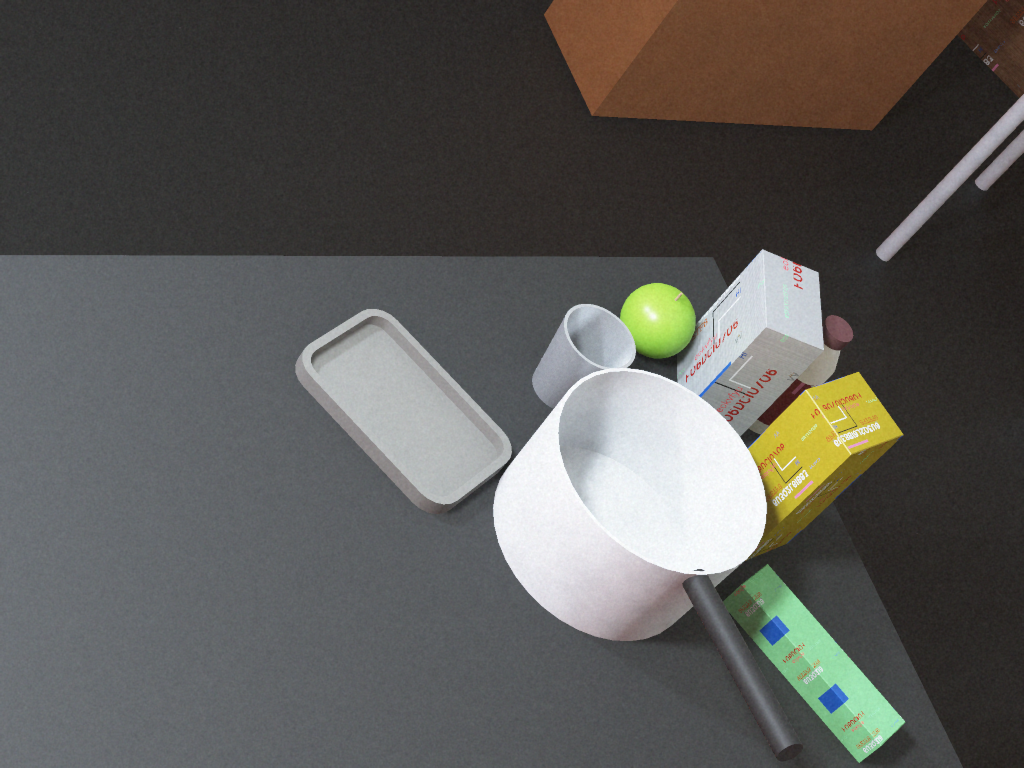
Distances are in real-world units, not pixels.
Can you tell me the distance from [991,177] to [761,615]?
2151mm

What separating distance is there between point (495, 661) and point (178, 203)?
4.359 feet

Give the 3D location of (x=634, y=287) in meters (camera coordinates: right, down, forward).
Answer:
(0.117, -0.093, 2.013)

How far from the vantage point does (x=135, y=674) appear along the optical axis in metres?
1.505

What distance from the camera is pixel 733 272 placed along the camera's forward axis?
3313 mm

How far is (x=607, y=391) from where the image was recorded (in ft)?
5.846

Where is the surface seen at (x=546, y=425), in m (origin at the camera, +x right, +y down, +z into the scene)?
(0.028, 0.034, 1.712)

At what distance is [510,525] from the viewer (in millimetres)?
1726

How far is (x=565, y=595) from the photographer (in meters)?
1.704

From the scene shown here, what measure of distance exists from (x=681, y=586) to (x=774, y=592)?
0.537 feet

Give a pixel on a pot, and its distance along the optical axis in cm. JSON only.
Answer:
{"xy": [653, 504], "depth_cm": 184.8}

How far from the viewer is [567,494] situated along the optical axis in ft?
5.438

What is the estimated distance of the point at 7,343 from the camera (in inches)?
63.88

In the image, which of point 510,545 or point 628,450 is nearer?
point 510,545

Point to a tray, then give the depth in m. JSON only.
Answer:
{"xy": [403, 410], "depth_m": 1.774}

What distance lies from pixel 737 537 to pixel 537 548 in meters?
0.182

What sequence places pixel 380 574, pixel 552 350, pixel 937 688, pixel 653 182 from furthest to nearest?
pixel 653 182, pixel 937 688, pixel 552 350, pixel 380 574

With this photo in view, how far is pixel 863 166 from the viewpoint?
3656mm
